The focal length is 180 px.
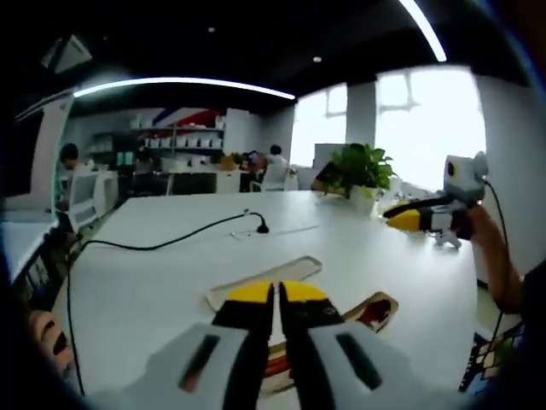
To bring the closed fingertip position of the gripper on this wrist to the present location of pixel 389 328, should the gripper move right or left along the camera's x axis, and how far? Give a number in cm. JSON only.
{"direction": "right", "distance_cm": 16.8}

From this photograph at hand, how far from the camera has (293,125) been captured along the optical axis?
4.32 metres

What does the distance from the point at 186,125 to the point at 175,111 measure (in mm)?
573

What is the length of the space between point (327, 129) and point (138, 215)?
142.00 inches

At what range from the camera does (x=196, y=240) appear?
424 mm

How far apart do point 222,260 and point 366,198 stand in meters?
0.75

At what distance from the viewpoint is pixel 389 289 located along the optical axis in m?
0.27

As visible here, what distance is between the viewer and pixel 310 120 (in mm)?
3776

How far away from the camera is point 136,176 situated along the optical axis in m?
2.98

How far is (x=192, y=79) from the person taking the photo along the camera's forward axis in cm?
256.3

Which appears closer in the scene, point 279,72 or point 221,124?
point 279,72

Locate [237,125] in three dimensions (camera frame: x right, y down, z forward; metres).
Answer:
(-1.218, -2.341, 4.930)

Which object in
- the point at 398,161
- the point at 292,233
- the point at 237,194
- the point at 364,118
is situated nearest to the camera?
the point at 292,233

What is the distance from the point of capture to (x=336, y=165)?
1.05m

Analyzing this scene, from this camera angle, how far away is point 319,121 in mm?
3553

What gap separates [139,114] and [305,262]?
5.49 meters

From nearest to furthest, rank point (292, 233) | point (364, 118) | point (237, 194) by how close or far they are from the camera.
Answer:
1. point (292, 233)
2. point (237, 194)
3. point (364, 118)

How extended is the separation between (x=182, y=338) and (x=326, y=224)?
0.63m

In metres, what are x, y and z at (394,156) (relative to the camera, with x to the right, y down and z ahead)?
(1.730, -0.685, 2.179)

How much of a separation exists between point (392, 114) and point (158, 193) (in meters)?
4.73

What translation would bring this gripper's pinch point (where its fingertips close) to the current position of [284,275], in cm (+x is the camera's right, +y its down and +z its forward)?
(1.5, 8.8, 19.7)

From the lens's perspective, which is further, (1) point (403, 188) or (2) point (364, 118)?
(2) point (364, 118)

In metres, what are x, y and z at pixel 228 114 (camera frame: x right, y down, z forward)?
(-1.487, -2.625, 4.729)

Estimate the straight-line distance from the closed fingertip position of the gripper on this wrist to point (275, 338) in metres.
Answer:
0.13

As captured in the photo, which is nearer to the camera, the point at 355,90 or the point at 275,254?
the point at 275,254

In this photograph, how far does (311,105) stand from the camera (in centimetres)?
369.8

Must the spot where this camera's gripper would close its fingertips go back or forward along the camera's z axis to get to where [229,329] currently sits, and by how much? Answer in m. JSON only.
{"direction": "back", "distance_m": 0.070}
